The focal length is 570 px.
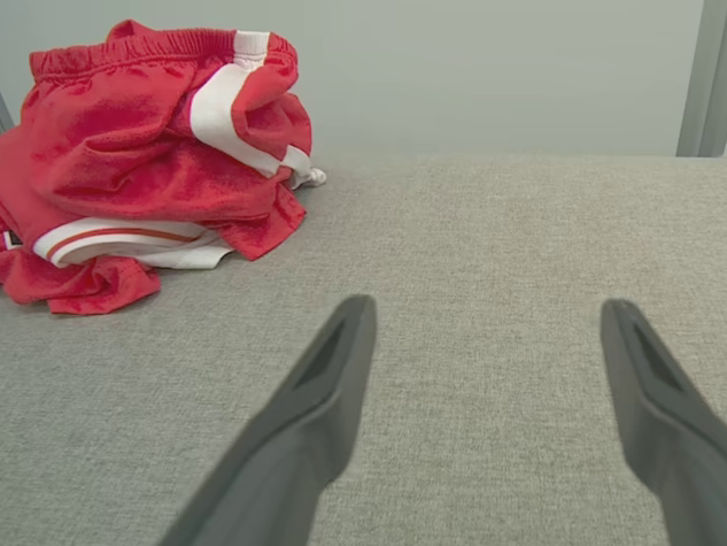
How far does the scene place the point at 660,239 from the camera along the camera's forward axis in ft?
1.015

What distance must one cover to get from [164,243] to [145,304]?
0.121 ft

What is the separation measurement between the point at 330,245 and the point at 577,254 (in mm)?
148

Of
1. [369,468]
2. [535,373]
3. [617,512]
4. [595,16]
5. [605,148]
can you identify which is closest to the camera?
[617,512]

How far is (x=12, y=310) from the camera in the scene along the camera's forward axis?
0.347m

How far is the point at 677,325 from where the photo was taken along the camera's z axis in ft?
0.810

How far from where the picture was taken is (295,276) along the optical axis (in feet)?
1.079

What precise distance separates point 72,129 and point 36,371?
0.125 m

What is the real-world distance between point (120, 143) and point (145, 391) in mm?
128

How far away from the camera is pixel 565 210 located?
35.4 centimetres

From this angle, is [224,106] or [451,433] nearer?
[451,433]

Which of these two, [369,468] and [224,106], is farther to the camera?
[224,106]

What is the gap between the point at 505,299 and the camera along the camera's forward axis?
0.282 meters

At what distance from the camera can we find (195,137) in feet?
1.070

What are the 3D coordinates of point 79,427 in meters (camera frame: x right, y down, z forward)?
(-0.119, 0.066, 0.260)

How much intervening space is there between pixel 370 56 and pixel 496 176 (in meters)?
0.410

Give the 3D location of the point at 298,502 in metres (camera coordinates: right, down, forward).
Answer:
(-0.008, 0.029, 0.073)

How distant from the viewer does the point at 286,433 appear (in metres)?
0.075

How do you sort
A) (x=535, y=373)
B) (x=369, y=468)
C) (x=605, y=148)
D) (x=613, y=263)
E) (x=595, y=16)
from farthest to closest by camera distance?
(x=605, y=148), (x=595, y=16), (x=613, y=263), (x=535, y=373), (x=369, y=468)

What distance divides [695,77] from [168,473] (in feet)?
2.464

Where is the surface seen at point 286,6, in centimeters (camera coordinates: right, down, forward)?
(-9.5, -34.0, 75.0)

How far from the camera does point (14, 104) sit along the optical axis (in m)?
0.887

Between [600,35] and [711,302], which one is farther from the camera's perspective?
[600,35]
